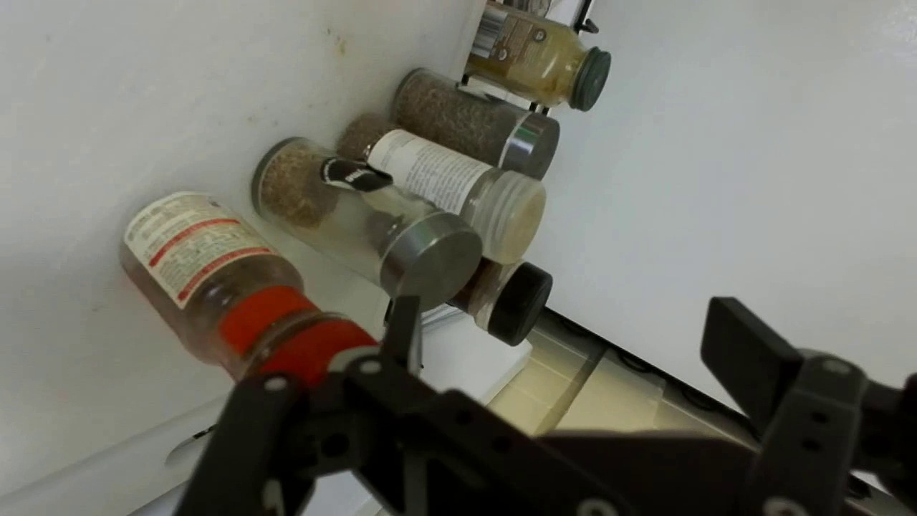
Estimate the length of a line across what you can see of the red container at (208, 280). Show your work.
Physical span ≈ 4.3 cm
Opposite edges: (190, 353), (280, 254)
Span in pixels = √((280 − 190)² + (353 − 254)²) = 134 px
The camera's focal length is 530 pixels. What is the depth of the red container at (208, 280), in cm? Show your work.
Depth = focal length × physical span ÷ span in pixels = 530 × 4.3 ÷ 134 = 17.0 cm
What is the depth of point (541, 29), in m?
0.360
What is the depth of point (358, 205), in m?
0.210
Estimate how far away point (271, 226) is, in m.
0.256
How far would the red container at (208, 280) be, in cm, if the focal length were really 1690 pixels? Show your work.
Depth = focal length × physical span ÷ span in pixels = 1690 × 4.3 ÷ 134 = 54.2 cm
